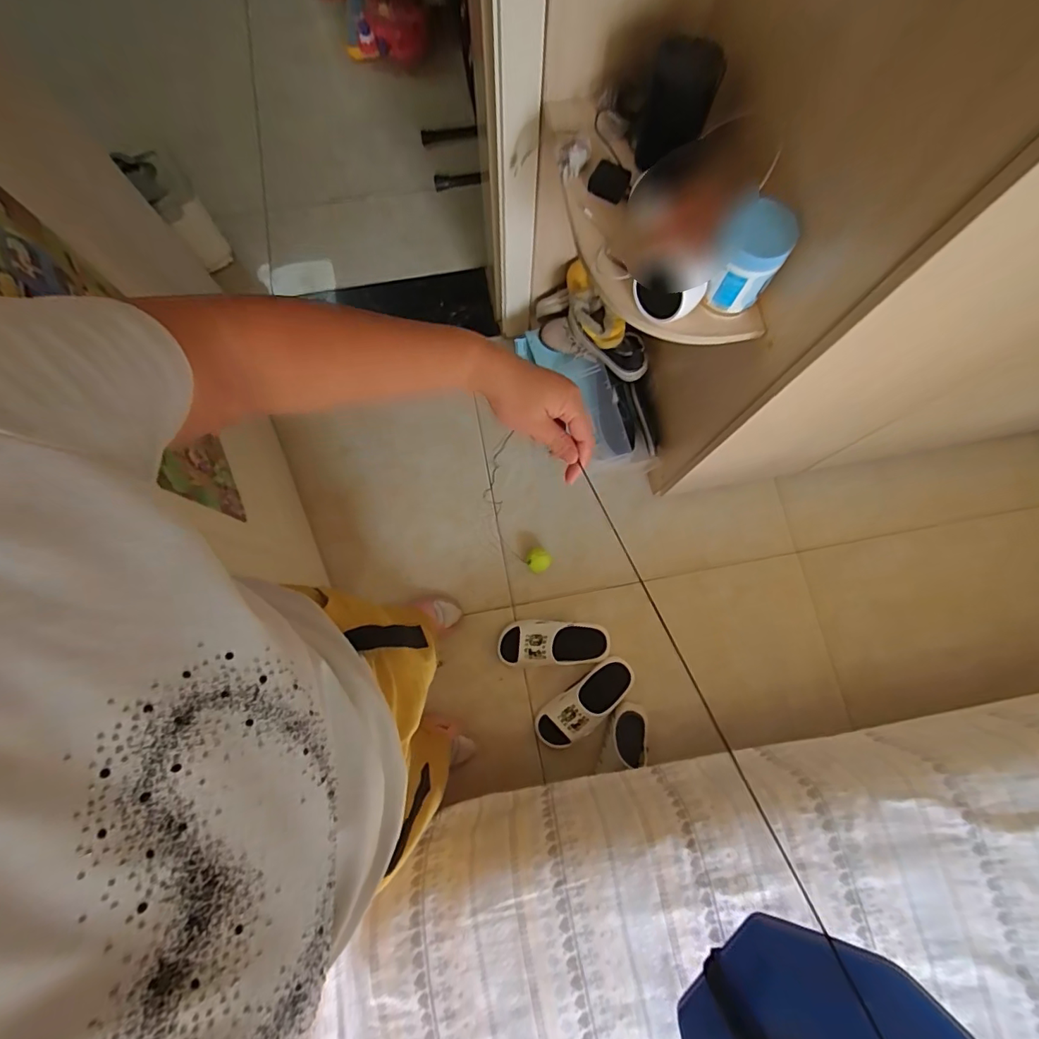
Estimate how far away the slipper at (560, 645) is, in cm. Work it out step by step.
Edge pixels: (497, 643), (609, 642)
True span across the view ≈ 28.2 cm
Apparent span = √((609 − 497)² + (643 − 642)²) = 112 px
Focal length ≈ 490 px
Distance = focal length × true span ÷ apparent span = 490 × 28.2 ÷ 112 = 123.4 cm
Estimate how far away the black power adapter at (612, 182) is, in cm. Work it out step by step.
Edge pixels: (590, 173), (630, 190)
True span across the view ≈ 6.8 cm
Apparent span = √((630 − 590)² + (190 − 173)²) = 43 px
Distance = focal length × true span ÷ apparent span = 490 × 6.8 ÷ 43 = 77.5 cm
